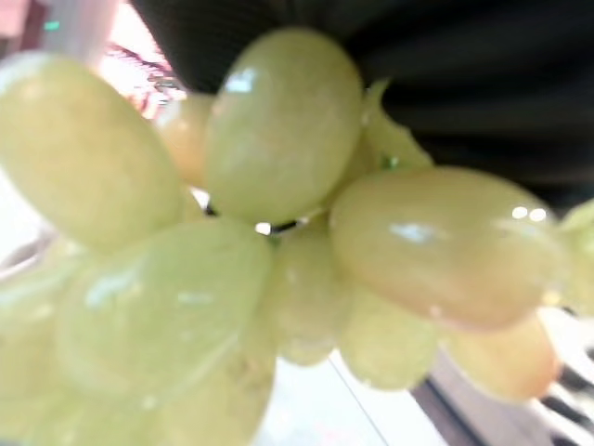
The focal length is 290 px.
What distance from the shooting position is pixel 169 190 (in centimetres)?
7.1

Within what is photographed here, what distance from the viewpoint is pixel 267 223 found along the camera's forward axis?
7.3cm

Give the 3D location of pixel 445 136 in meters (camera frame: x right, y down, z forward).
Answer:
(0.030, -0.022, 0.061)

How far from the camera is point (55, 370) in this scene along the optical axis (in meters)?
0.06

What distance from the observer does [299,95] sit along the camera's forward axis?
0.06 meters

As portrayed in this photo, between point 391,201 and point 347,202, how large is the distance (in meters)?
0.01

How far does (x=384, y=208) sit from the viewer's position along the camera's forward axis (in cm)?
6.4

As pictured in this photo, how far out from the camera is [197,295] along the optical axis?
0.07 metres

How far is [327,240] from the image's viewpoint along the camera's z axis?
0.272ft

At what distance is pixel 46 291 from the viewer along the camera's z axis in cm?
6.1

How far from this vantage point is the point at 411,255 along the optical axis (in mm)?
64

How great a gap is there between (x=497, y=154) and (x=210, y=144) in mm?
63

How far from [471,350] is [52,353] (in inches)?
4.08

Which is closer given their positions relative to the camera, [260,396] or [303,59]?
[303,59]

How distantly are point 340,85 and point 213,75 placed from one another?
3.2 centimetres

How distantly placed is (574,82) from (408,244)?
3.8 centimetres

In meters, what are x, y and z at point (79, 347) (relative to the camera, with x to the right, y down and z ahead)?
(-0.047, 0.023, 0.062)

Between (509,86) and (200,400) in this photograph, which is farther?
(200,400)

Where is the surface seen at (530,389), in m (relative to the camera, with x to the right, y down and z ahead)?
(0.069, 0.046, 0.088)
